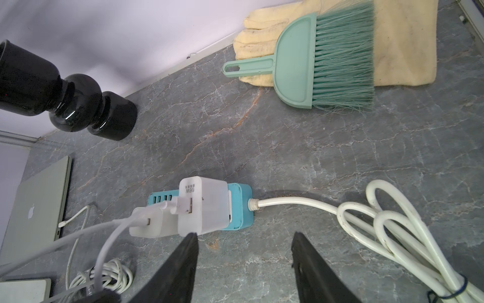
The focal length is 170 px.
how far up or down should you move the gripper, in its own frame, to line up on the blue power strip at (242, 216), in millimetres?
down: 59 mm

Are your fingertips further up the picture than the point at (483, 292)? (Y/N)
Y

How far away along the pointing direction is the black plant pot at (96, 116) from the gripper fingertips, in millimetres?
about 248 mm

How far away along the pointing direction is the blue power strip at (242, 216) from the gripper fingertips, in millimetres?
about 76 mm

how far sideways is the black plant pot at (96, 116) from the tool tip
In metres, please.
left: 0.279 m

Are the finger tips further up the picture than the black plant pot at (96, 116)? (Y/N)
N

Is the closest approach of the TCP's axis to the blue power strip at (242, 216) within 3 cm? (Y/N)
N

